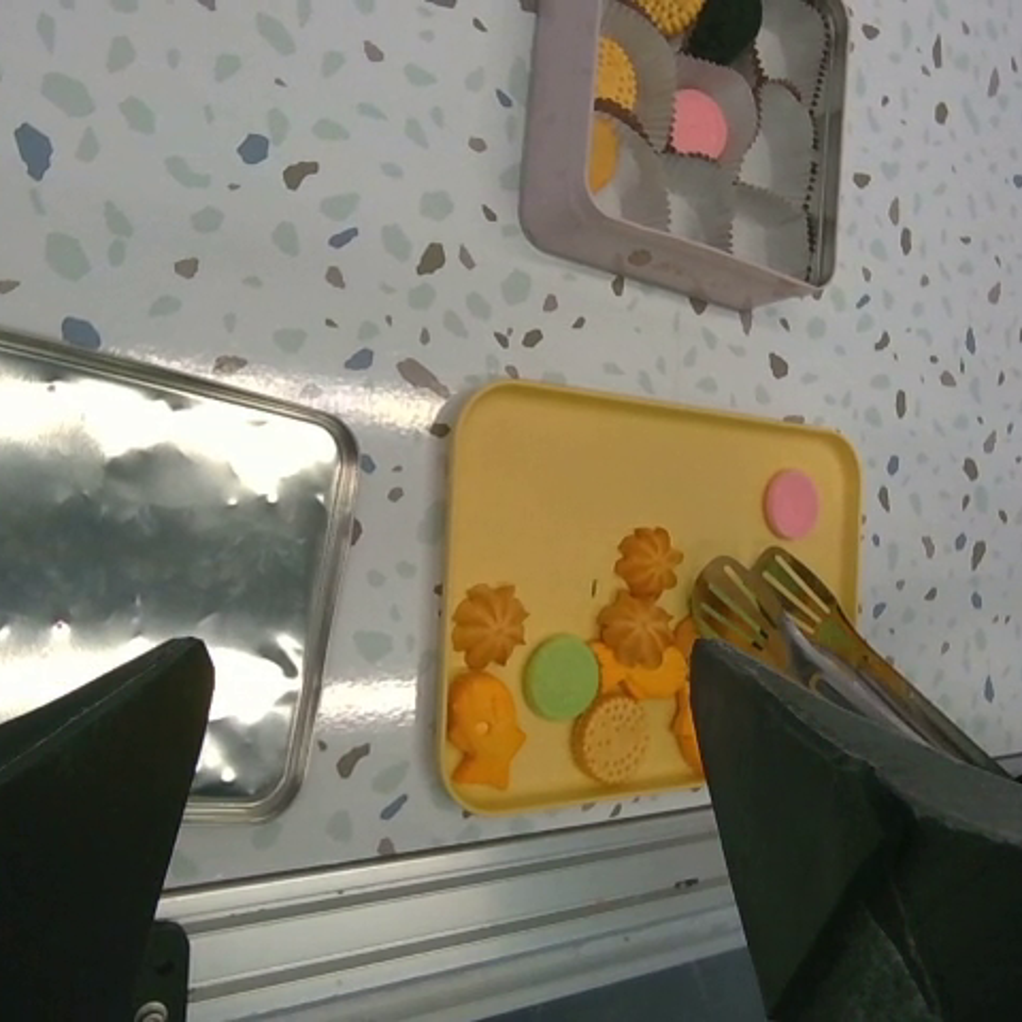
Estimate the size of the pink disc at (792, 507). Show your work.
True size ~ 4.4 cm
Opposite edges: (792, 471), (792, 539)
Apparent size = 539 - 471 = 68 px
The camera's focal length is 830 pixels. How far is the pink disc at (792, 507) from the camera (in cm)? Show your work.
Depth = focal length * true size / apparent size = 830 * 4.4 / 68 = 53.7 cm
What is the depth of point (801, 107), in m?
0.495
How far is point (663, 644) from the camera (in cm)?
45.1
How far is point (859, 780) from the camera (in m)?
0.083
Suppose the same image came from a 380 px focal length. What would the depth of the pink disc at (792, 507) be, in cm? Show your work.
Depth = focal length * true size / apparent size = 380 * 4.4 / 68 = 24.6 cm
